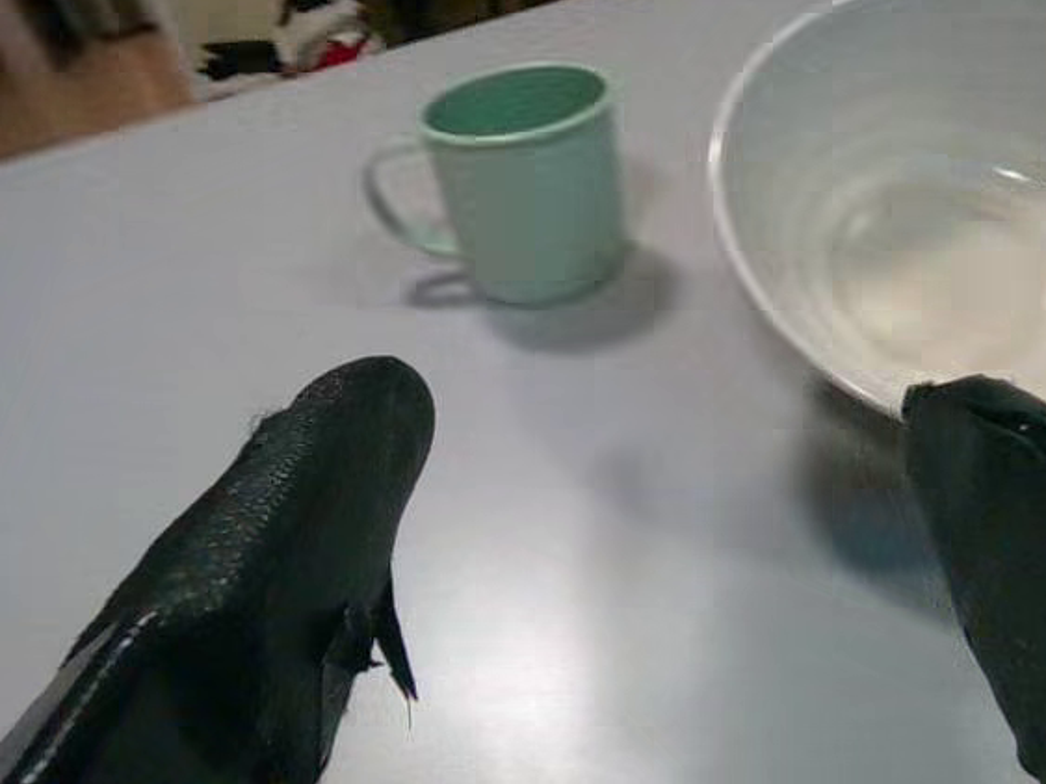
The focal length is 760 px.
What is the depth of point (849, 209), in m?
0.253
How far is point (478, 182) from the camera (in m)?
0.282
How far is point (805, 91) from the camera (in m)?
0.234
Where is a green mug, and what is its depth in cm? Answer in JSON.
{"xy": [519, 175], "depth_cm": 27.8}
